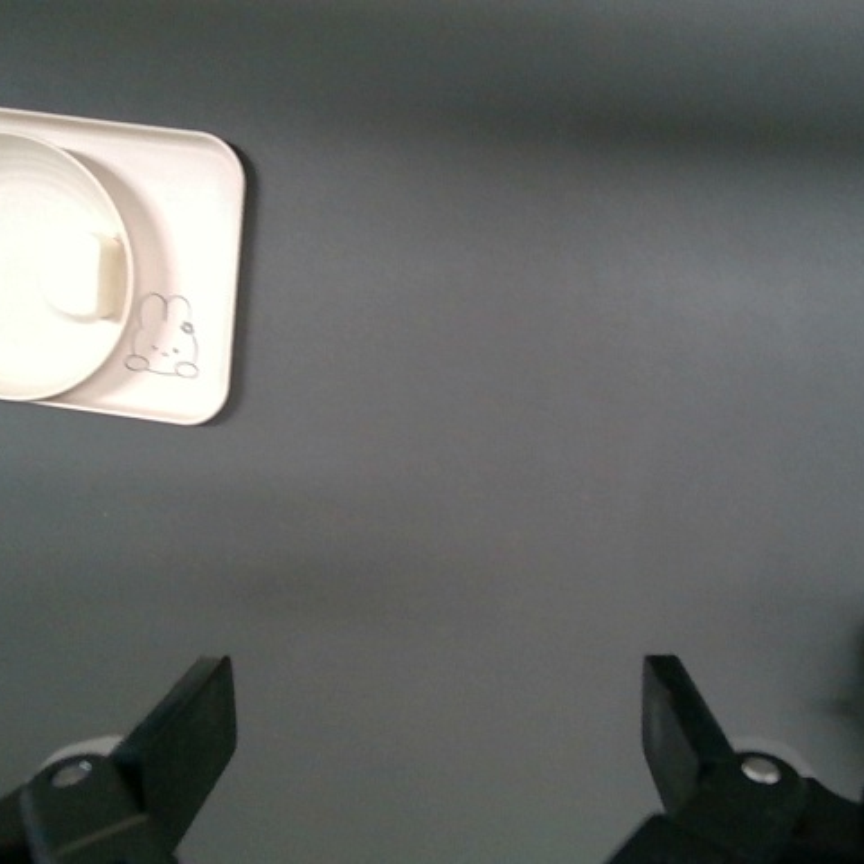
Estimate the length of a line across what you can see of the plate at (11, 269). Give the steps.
True size ≈ 20.4 cm
Edges: (11, 134), (11, 398)
Apparent size = 398 - 134 = 264 px
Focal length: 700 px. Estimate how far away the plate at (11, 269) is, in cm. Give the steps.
Distance from the camera = focal length × true size / apparent size = 700 × 20.4 / 264 = 54.1 cm
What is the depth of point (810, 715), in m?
0.568
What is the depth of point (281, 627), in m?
0.582
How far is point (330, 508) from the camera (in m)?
0.564
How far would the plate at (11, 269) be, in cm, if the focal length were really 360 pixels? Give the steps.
Distance from the camera = focal length × true size / apparent size = 360 × 20.4 / 264 = 27.8 cm
